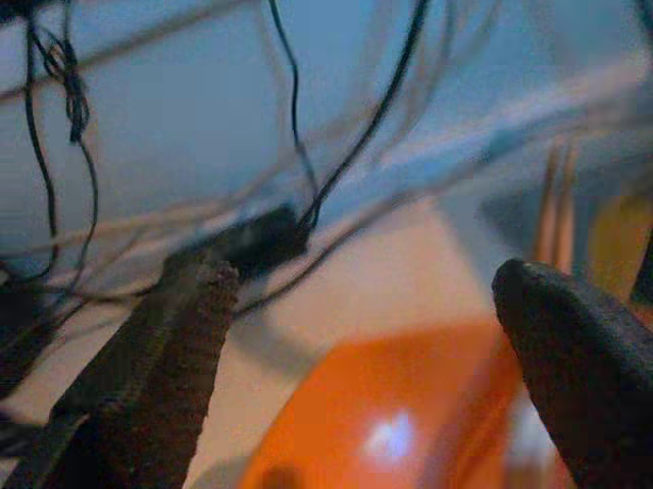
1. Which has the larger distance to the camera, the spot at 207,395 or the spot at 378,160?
The spot at 378,160.
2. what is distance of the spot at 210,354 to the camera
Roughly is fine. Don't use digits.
Three inches.
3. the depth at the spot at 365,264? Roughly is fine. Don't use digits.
Thirteen inches.
